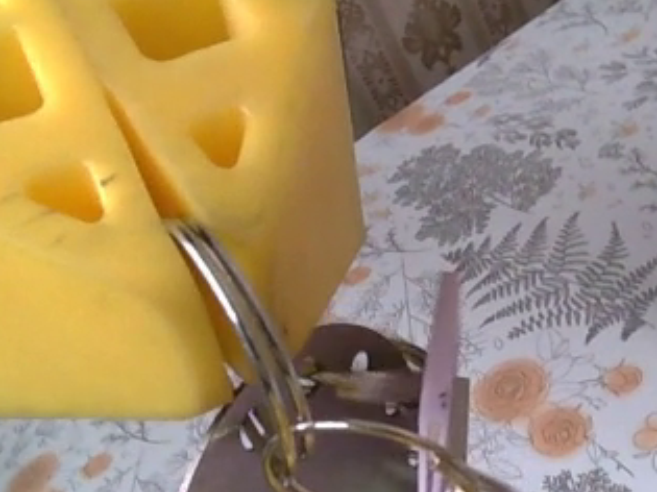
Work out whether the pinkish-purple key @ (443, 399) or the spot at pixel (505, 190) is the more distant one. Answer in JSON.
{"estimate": "spot at pixel (505, 190)"}

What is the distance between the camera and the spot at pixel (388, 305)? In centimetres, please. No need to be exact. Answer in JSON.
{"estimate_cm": 51}

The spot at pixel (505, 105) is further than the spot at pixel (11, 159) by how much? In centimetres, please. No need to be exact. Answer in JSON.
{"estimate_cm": 57}

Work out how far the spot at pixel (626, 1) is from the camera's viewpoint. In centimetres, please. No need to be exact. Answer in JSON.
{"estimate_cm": 69}

